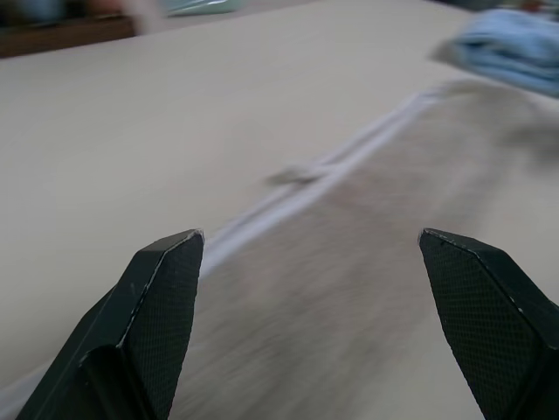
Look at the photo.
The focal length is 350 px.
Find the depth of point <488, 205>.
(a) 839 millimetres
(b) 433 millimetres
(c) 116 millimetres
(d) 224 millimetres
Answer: d
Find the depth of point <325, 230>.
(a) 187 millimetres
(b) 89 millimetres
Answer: a
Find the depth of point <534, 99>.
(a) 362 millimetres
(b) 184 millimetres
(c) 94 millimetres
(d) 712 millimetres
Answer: a
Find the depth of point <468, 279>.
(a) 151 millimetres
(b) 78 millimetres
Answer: b
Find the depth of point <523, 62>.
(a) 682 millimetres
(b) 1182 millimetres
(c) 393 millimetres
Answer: c
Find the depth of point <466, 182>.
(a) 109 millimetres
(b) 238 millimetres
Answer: b
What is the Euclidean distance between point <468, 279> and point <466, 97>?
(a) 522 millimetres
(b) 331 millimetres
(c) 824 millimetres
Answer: b
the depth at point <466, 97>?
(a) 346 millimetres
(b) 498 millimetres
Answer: a
